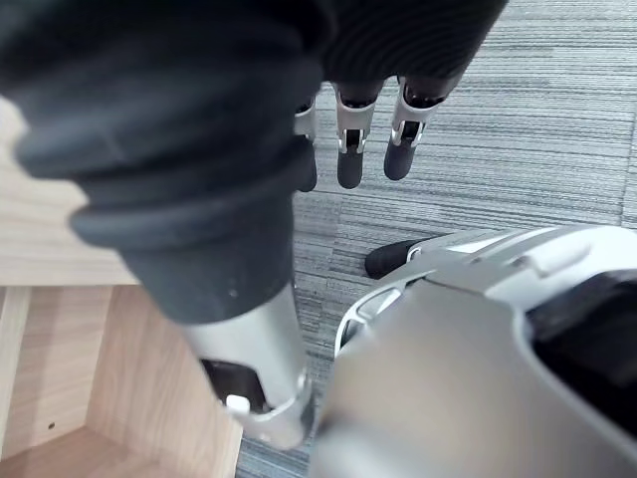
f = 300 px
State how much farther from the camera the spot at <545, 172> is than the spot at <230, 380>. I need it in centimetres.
45.9 cm
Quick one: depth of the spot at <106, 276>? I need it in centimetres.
26.4 cm
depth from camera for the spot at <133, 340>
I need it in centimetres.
64.3 cm
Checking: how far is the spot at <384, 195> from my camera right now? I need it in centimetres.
60.2 cm
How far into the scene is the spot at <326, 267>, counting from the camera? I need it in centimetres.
62.3 cm
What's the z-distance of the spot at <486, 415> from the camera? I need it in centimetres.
7.0 cm
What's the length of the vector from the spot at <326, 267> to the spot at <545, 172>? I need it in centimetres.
42.6 cm
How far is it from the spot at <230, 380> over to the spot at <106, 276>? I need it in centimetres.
25.6 cm
